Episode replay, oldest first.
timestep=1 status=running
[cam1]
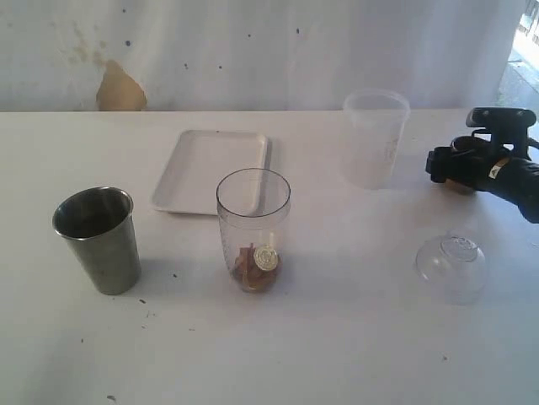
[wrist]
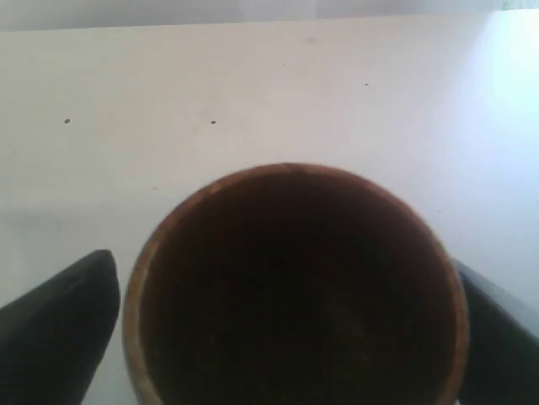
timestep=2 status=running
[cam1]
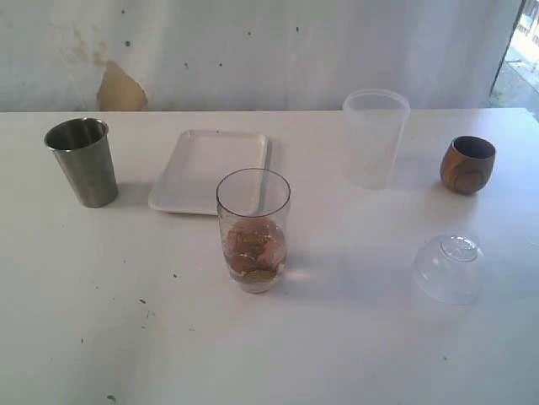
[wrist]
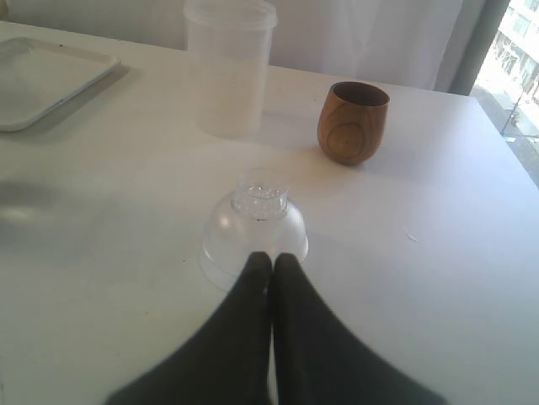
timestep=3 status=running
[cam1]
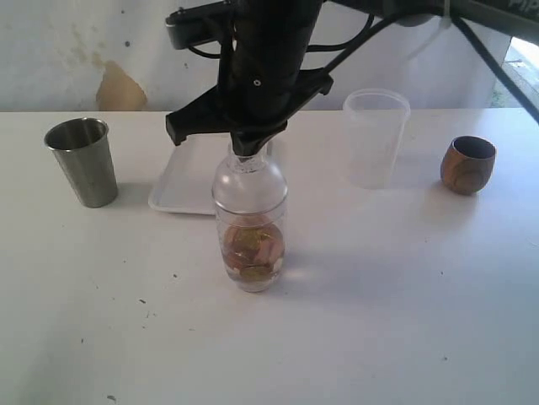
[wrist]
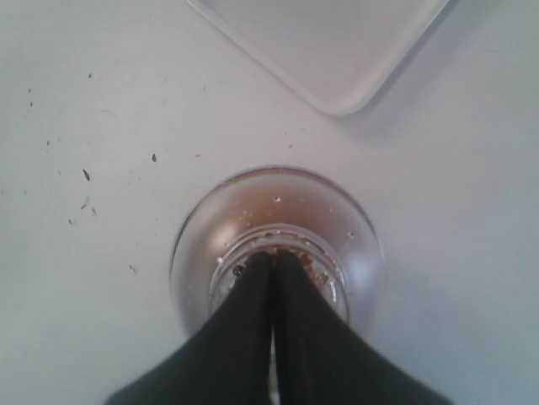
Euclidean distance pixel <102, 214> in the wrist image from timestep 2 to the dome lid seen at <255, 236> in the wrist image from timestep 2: 143mm
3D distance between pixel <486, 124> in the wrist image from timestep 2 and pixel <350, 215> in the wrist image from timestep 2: 355mm
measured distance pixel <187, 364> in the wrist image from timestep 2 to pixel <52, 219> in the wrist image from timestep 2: 337mm
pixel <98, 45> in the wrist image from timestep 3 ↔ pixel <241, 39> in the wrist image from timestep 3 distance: 108mm
